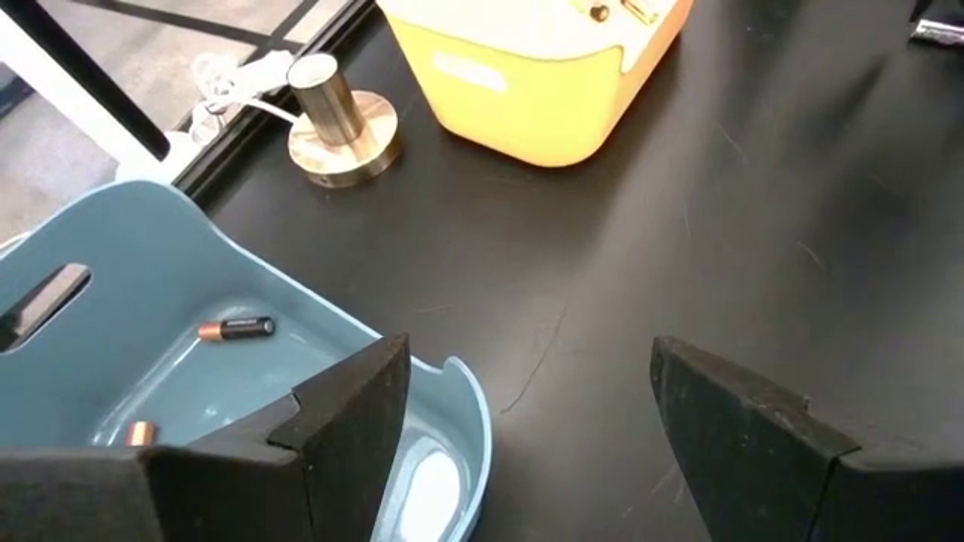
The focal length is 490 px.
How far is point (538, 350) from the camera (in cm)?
33.7
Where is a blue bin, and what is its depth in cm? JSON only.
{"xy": [112, 368], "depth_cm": 33.1}
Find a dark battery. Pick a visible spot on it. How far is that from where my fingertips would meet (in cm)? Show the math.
Where the fingertips would meet: at (531, 361), depth ≈ 11.0 cm
Dark battery: at (246, 328), depth ≈ 35.5 cm
Forward = object depth - fingertip depth = 35.5 - 11.0 = 24.5 cm
Right of the fingertips ≈ -18.6 cm
Down from the fingertips ≈ 1.9 cm
Total distance = sqrt(forward^2 + right^2 + down^2) = sqrt(24.5^2 + (-18.6)^2 + 1.9^2) = 30.8 cm
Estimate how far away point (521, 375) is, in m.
0.329
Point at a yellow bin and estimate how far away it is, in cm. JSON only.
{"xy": [530, 70], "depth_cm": 33.2}
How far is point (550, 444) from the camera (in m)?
0.304
